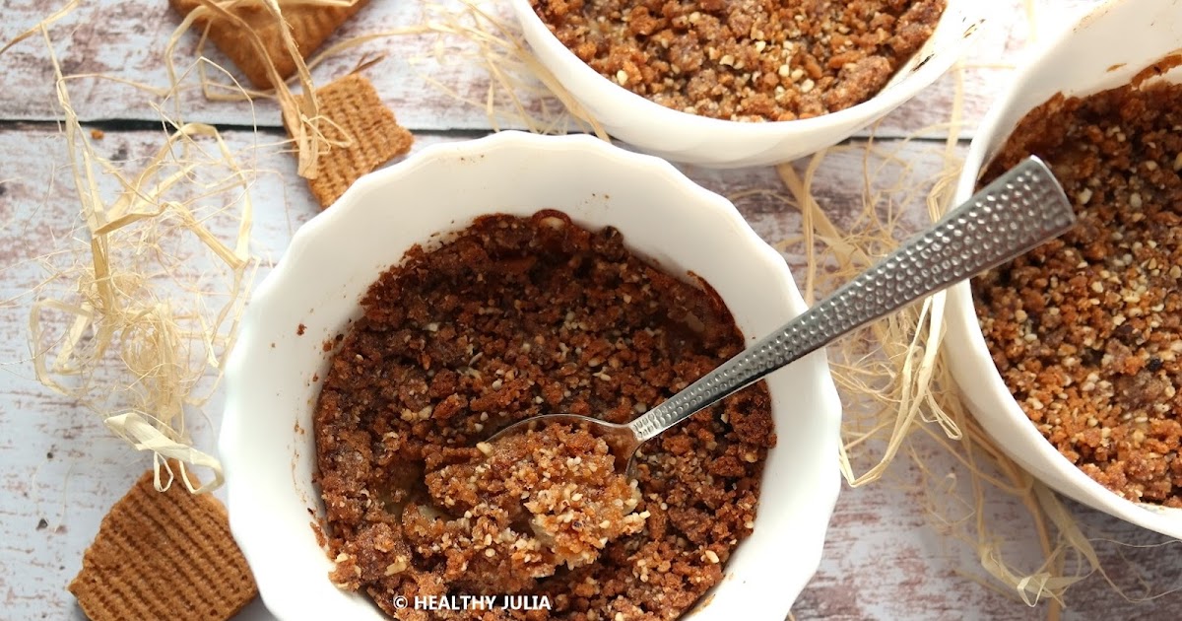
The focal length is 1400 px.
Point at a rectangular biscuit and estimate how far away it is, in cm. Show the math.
Position in the image: (356, 129)
Edges: (331, 203), (368, 81)
Size in the image = sqrt((368 - 331)^2 + (203 - 81)^2) = 127 px
True size ≈ 2.8 cm
Depth = focal length * true size / size in the image = 1400 * 2.8 / 127 = 30.9 cm
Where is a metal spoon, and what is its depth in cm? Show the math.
Position in the image: (868, 295)
Edges: (494, 437), (1062, 190)
Size in the image = sqrt((1062 - 494)^2 + (437 - 190)^2) = 619 px
True size ≈ 10.0 cm
Depth = focal length * true size / size in the image = 1400 * 10.0 / 619 = 22.6 cm
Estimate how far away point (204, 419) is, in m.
0.30
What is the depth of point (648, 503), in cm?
27.6
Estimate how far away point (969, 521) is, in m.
0.30
